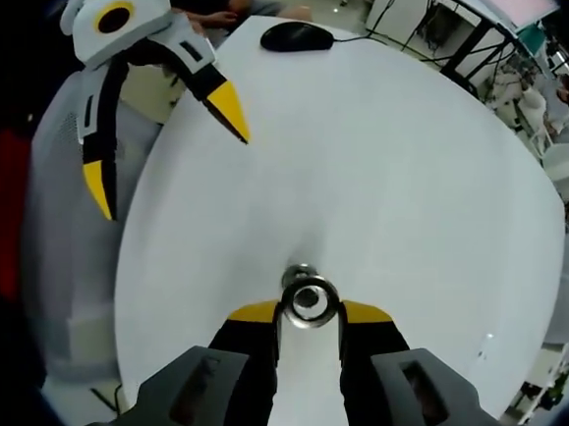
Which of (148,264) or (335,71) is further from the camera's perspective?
(335,71)

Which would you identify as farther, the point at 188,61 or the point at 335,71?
the point at 335,71

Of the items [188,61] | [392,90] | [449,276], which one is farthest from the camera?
[392,90]

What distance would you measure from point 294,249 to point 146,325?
0.226m

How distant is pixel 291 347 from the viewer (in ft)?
0.646

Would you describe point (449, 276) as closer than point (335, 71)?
Yes

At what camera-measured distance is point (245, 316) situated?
8.5 cm

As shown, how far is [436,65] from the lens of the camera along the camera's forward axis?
34.56 inches

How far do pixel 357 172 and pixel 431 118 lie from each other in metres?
0.167

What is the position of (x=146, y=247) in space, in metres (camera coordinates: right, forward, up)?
(-0.172, 0.216, -0.043)

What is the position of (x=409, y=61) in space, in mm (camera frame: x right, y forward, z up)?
(215, 246, 272)

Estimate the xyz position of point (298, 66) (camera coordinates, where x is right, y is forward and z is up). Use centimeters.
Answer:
(1.5, 24.3, 20.9)

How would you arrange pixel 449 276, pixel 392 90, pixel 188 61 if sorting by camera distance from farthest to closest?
pixel 392 90
pixel 449 276
pixel 188 61

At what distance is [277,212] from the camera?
8.54 inches

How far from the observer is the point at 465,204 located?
21.2cm

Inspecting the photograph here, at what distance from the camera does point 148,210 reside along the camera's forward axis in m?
0.222

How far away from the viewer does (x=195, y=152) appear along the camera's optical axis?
22.9 centimetres

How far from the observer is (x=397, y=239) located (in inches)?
8.25

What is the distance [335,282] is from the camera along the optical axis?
206mm

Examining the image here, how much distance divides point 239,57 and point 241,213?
0.242 m

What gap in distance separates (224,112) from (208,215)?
0.120 meters

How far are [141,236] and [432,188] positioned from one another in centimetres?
37.6

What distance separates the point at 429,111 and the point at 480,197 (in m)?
0.156
